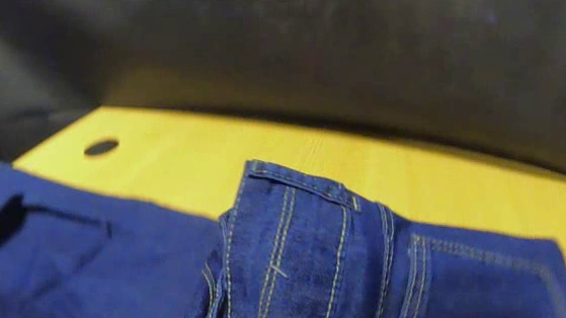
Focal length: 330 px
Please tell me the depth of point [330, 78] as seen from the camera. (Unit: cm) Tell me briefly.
Somewhere near 43.9 centimetres.
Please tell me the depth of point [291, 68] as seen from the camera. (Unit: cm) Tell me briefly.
Somewhere near 44.2 centimetres.
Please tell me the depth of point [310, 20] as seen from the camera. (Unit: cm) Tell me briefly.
Somewhere near 38.4 centimetres.
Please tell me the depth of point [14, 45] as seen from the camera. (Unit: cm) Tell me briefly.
Somewhere near 44.4 centimetres.
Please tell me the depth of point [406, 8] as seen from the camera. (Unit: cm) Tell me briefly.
Somewhere near 34.3 centimetres.
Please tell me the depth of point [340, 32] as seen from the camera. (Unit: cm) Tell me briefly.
Somewhere near 38.7 centimetres.
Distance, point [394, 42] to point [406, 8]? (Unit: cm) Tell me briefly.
Close to 5.5 centimetres.
